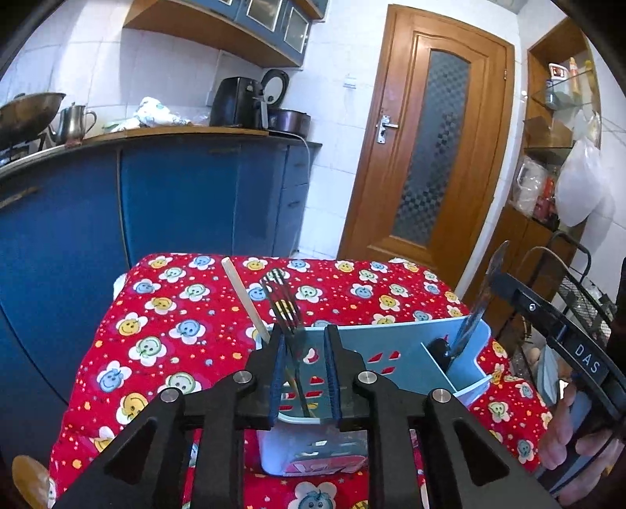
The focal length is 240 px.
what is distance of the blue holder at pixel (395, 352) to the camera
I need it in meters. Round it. Close to 0.17 meters.
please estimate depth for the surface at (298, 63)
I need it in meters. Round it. Approximately 1.11 meters.
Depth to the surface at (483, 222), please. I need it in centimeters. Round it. 118 centimeters.
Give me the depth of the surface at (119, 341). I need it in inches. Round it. Around 8 inches.
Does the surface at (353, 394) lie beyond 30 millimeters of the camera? Yes
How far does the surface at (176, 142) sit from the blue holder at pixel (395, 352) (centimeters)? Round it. It's about 66 centimeters.
